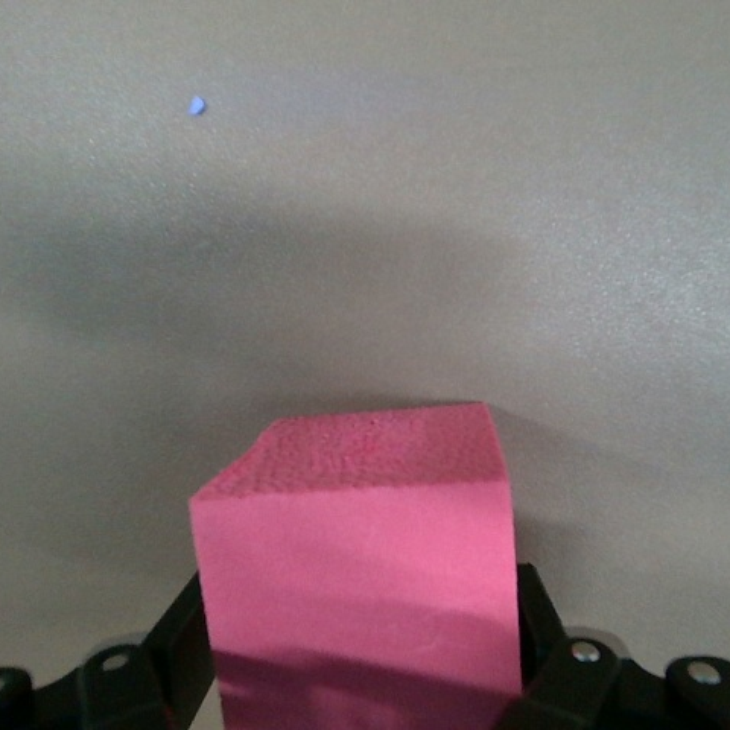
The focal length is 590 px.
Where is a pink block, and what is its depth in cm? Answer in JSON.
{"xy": [353, 540], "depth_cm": 10.7}
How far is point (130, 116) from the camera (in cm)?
15.8
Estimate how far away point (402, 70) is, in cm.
15.2
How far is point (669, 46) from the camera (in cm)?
14.6
